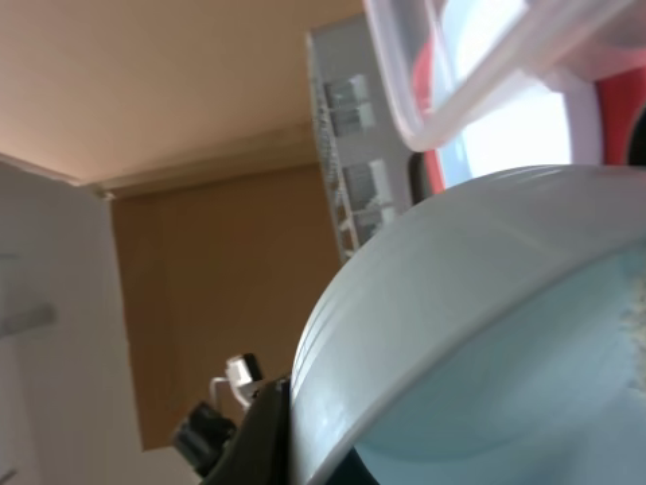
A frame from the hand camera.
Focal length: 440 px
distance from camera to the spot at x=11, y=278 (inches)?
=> Roughly 90.3 inches.
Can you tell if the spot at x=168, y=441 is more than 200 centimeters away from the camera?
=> nope
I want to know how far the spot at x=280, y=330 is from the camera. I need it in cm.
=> 112.7 centimeters or so.
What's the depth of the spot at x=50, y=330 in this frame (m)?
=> Somewhere near 2.293 meters.
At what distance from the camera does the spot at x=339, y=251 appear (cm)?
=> 102.6 centimeters from the camera.
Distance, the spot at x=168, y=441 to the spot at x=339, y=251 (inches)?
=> Close to 26.5 inches.
